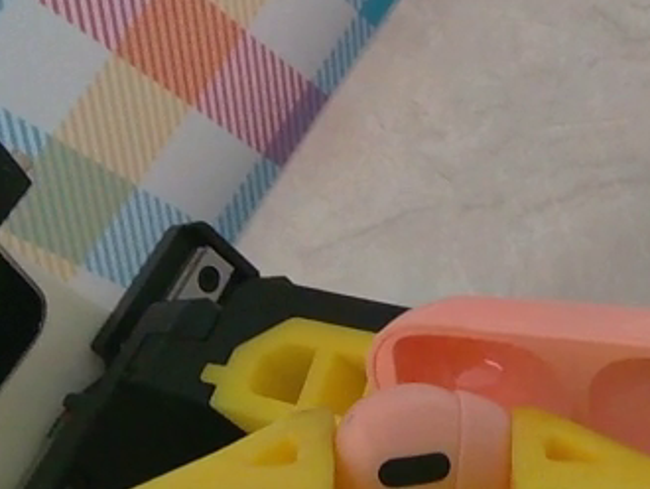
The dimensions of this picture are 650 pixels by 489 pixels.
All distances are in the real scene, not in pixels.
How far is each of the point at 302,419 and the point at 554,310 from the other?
0.033 meters

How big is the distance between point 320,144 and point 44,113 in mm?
230

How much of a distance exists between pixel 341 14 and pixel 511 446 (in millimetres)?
726

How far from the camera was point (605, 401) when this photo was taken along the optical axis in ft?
0.302

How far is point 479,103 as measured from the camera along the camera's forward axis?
0.550 meters

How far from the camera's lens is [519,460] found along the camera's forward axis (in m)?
0.078

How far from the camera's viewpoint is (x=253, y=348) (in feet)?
0.453

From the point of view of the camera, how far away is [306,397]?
0.129 metres

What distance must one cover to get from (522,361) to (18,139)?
24.97 inches

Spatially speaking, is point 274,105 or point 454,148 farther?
point 274,105

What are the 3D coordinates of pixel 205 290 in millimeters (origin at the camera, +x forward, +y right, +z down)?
(173, -25, 10)

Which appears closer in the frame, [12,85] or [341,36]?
[12,85]

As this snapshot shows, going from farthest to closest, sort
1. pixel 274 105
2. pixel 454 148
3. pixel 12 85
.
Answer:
pixel 274 105, pixel 12 85, pixel 454 148

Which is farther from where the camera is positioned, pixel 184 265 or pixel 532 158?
pixel 532 158

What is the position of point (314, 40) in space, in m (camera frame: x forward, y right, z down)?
(0.757, -0.011, -0.202)

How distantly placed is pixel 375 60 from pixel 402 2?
0.063 metres

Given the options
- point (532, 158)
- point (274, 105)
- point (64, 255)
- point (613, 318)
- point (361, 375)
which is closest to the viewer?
point (613, 318)

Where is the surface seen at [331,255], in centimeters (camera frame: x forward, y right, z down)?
(59.4, 0.6, 0.7)

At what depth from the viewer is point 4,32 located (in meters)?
0.626

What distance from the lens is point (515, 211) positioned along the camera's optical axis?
48.0 cm

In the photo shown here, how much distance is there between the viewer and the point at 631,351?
0.280 ft

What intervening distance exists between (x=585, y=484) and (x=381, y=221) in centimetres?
50.1

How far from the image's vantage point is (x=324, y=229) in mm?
617
